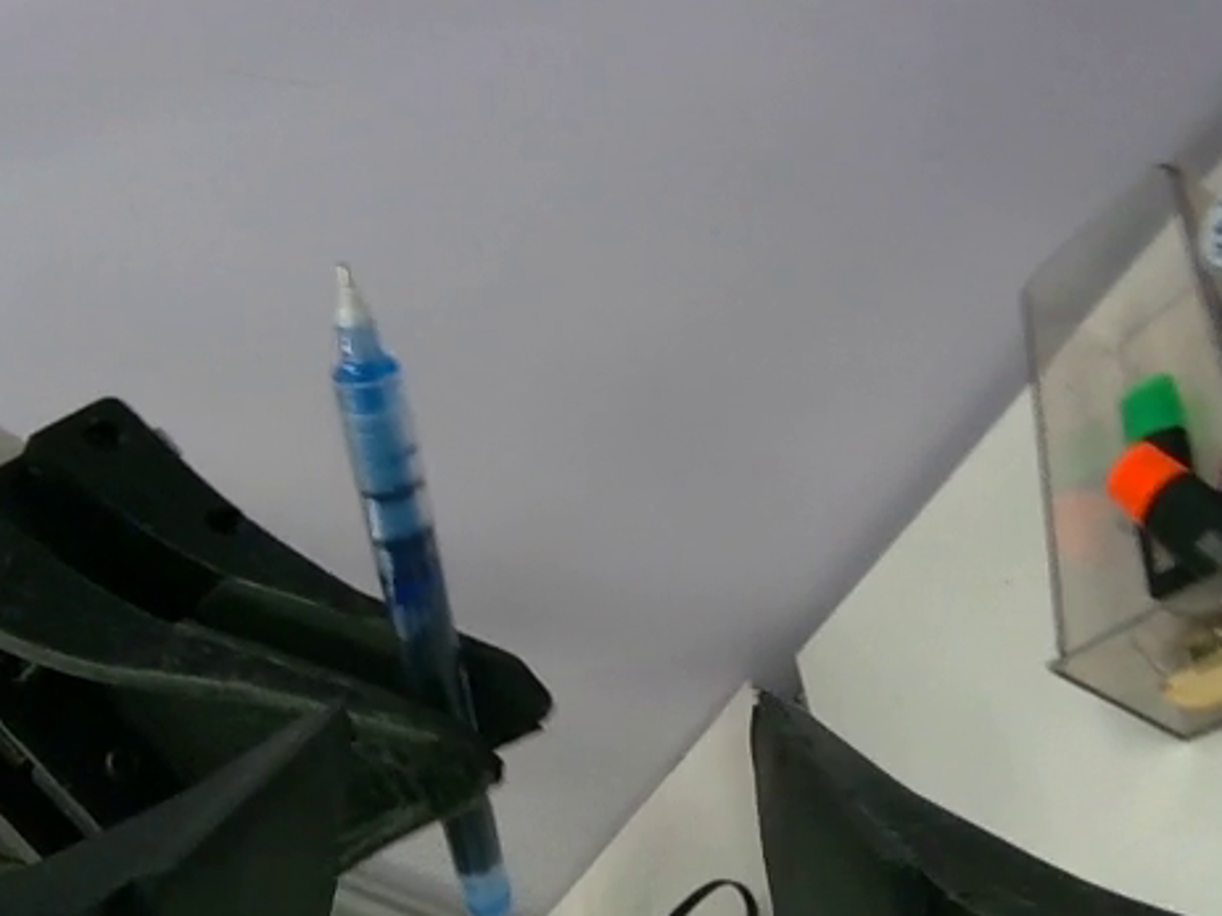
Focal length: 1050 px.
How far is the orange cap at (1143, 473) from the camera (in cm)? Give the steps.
Physical span ≈ 2.5 cm
Opposite edges: (1117, 503), (1163, 452)
Span in the image = √((1163 − 1117)² + (503 − 452)²) = 69 px
Distance from the camera = focal length × physical span ÷ span in the image = 1050 × 2.5 ÷ 69 = 38.0 cm
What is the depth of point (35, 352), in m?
0.565
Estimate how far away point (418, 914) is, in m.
0.773
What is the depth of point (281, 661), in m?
0.175
